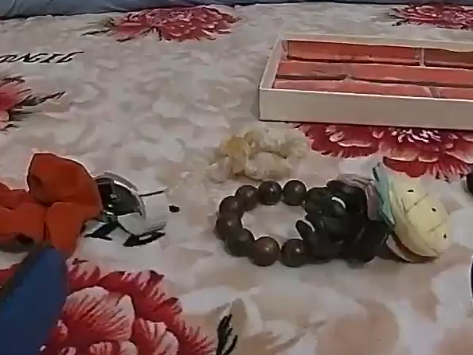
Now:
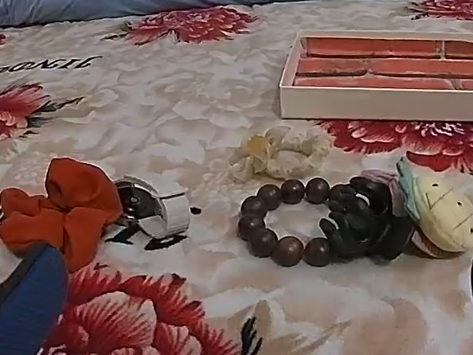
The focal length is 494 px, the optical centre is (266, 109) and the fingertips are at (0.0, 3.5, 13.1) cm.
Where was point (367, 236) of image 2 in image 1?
[342, 238]
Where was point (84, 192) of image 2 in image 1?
[64, 187]
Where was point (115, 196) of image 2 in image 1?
[95, 192]
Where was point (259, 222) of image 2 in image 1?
[236, 222]
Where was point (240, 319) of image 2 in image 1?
[217, 316]
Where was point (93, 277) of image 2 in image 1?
[72, 271]
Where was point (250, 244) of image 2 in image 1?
[227, 243]
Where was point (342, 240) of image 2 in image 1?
[318, 242]
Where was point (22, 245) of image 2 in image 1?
[2, 238]
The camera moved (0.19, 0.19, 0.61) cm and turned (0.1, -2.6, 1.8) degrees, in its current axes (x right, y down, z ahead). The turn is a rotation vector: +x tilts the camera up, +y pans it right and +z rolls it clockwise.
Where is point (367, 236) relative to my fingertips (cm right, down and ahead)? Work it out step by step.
Match in image 1: (342, 238)
Lens distortion: small
Corrected for the turn = (342, 238) rotated by (-0.1, 2.6, -1.8) degrees = (369, 237)
Disparity in x = 369 - 367 = 2 px, too small to triangulate
Depth by eye ~ 29.3 cm
Right of the camera ~ 6.2 cm
Down from the camera ~ 7.9 cm
From the fingertips = (right, down, depth) - fingertips = (6.2, 7.9, 29.3) - (0.0, 3.5, 13.1) = (6.2, 4.4, 16.2) cm
Between the fingers? no
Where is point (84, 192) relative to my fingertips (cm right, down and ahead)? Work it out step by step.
Match in image 1: (64, 187)
Lens distortion: too large to triangulate
Depth by eye ~ 32.7 cm
Right of the camera ~ -12.9 cm
Down from the camera ~ 5.9 cm
From the fingertips = (right, down, depth) - fingertips = (-12.9, 5.9, 32.7) - (0.0, 3.5, 13.1) = (-12.9, 2.4, 19.6) cm
Between the fingers? no
